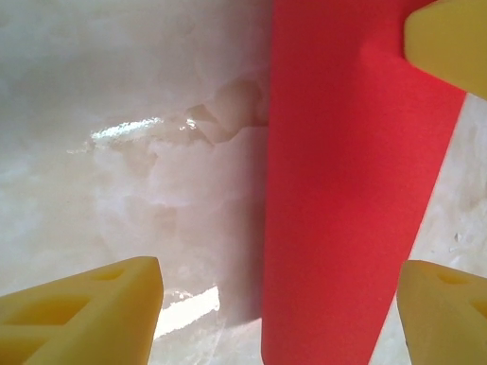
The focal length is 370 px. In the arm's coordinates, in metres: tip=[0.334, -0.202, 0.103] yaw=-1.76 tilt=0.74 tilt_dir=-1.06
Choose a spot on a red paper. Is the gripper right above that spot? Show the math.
Red paper: pixel (362, 124)
Where the gripper would land: (167, 215)
Offset right in the image ≈ 0.039 m
Offset up in the image ≈ 0.039 m
Image right, in the arm's axes = (cos(yaw), sin(yaw)) = (cos(-1.76), sin(-1.76)) = (-0.188, -0.982)
Image up, in the arm's axes = (-sin(yaw), cos(yaw)) = (0.982, -0.188)
Move = offset right × image right + offset up × image up = 0.039 × (-0.188, -0.982) + 0.039 × (0.982, -0.188) = (0.031, -0.046) m
Target = tip + move = (0.334, -0.202) + (0.031, -0.046) = (0.365, -0.248) m
Distance to move = √(0.031² + (-0.046)²) = 0.055 m
Lined up (within 0.02 m)? 0.055 ≥ 0.02, so no
